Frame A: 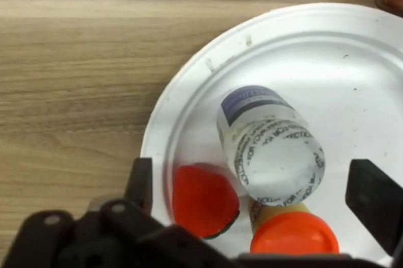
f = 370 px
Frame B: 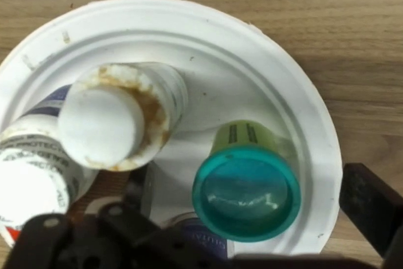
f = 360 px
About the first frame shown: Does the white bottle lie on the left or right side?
Right

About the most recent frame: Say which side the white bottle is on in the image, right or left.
Left

